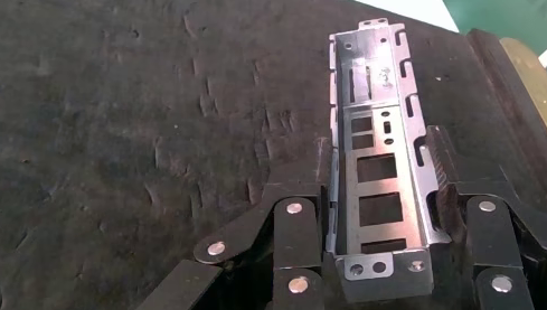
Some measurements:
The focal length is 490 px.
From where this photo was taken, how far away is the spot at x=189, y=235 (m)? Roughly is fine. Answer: I'd say 0.16 m.
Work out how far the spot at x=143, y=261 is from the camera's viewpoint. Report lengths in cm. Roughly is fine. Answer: The depth is 15 cm.
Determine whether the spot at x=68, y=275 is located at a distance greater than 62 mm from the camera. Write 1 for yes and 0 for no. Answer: 1
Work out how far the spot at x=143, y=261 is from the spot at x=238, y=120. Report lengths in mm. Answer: Approximately 67 mm.
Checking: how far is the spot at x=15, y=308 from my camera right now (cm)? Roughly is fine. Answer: I'd say 13 cm.
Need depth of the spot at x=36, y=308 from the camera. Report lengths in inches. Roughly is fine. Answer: Around 5 in.
